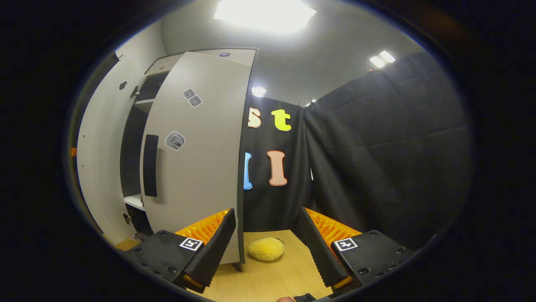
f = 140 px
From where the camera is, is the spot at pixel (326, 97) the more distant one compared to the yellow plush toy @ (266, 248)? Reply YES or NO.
YES.
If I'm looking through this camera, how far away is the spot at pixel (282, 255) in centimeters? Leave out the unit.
55.4
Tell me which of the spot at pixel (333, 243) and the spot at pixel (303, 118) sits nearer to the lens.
spot at pixel (333, 243)
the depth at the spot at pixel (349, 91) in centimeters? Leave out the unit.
80.6
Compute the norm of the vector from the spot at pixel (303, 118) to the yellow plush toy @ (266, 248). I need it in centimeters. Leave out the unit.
135.1
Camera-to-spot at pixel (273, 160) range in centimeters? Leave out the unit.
111.8
